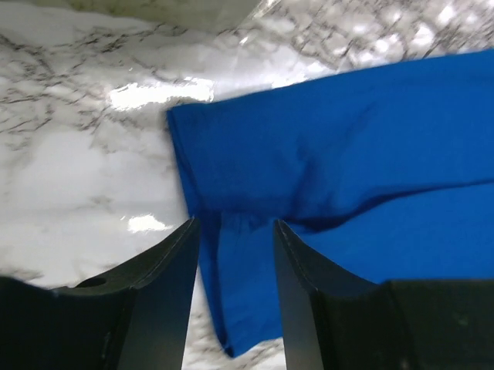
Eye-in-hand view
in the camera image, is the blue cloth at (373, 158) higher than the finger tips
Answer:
yes
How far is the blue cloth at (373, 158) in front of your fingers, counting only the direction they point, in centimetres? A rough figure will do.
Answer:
9 cm
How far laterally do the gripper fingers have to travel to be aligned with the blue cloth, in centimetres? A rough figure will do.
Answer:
right: 10 cm
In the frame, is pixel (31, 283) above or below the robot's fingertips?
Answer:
below
